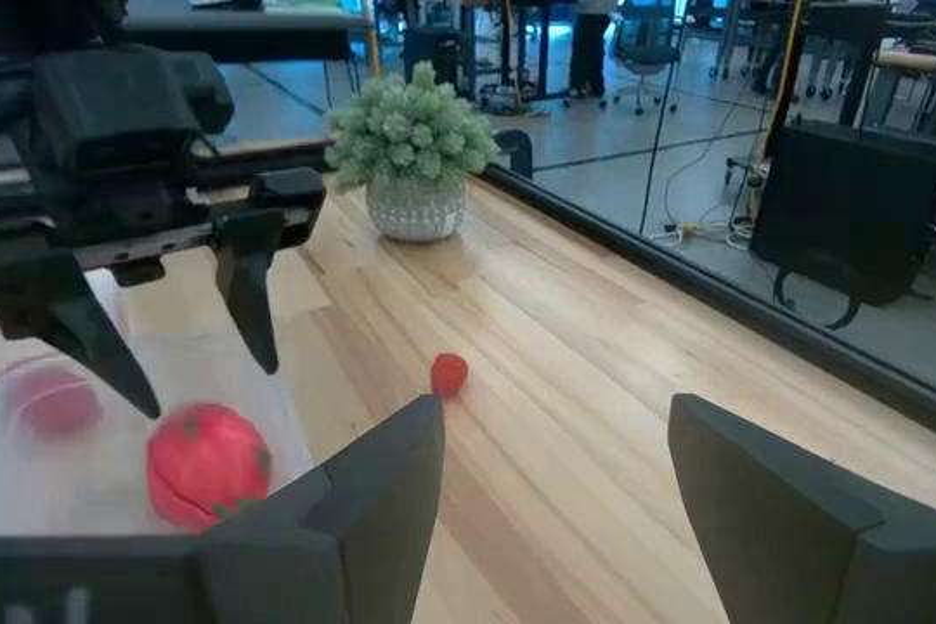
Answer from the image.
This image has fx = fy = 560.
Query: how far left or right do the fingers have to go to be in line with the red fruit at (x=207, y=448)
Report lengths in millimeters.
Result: Left 143 mm.
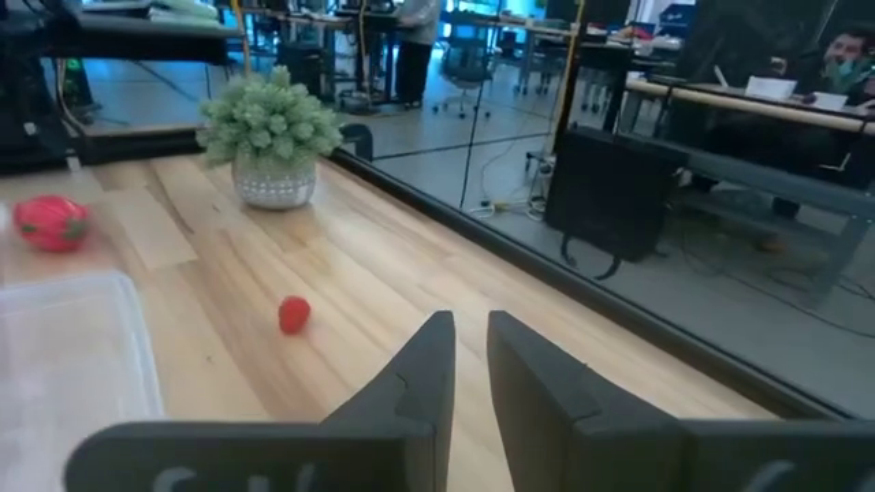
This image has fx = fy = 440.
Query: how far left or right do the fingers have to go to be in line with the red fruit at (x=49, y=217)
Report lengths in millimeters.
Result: Left 340 mm.
